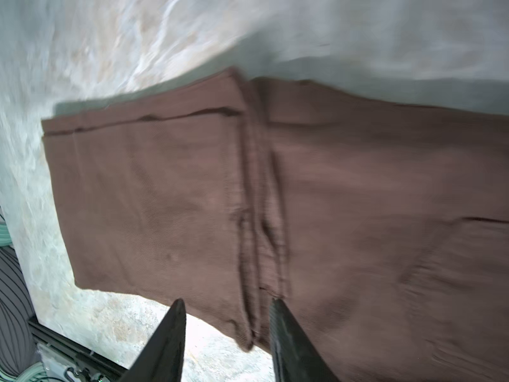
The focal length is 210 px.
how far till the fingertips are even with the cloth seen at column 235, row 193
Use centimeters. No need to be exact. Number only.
11
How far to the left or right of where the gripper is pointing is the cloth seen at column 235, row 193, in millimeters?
right 11
